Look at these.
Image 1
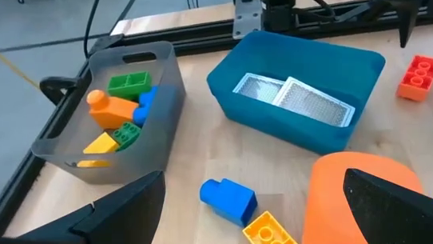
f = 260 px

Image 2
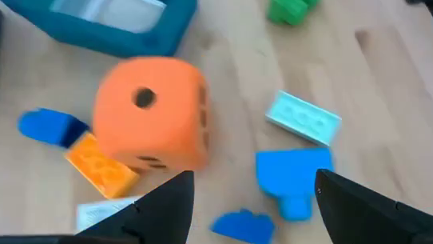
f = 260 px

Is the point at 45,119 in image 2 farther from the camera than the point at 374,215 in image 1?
Yes.
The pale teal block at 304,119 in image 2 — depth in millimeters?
245
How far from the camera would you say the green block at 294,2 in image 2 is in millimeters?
280
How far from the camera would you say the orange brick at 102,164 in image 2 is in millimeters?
246
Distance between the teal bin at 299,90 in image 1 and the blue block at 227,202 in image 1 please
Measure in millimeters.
164
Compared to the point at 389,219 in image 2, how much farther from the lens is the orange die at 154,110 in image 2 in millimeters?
133
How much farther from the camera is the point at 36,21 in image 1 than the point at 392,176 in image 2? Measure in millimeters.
2993
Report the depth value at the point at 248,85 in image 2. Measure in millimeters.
281
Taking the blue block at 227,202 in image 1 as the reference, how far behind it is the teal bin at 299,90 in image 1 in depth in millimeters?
64
